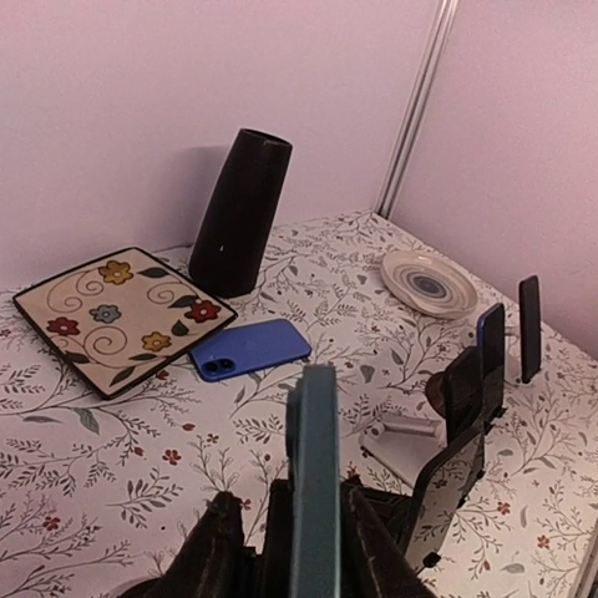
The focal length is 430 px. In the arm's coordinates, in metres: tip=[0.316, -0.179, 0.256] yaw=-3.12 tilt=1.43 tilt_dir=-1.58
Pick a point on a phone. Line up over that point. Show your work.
Phone: pixel (252, 348)
Spot straight below the gripper: (290, 507)
Error right in the picture ≈ 0.008 m (measured in the arm's xy plane; from this camera angle, the point appears left of the landing spot)
Error up in the picture ≈ 0.332 m
Picture right, in the arm's axes = (cos(yaw), sin(yaw)) = (cos(-3.12), sin(-3.12)) = (-1.000, -0.022)
Picture up, in the arm's axes = (-sin(yaw), cos(yaw)) = (0.022, -1.000)
Move = error right × picture right + error up × picture up = 0.008 × (-1.000, -0.022) + 0.332 × (0.022, -1.000) = (-0.001, -0.332) m
Goal = tip + move = (0.316, -0.179) + (-0.001, -0.332) = (0.315, -0.511) m
Length of the move = √((-0.001)² + (-0.332)²) = 0.332 m
Lined up before the move (within 0.02 m)? 0.332 ≥ 0.02, so no
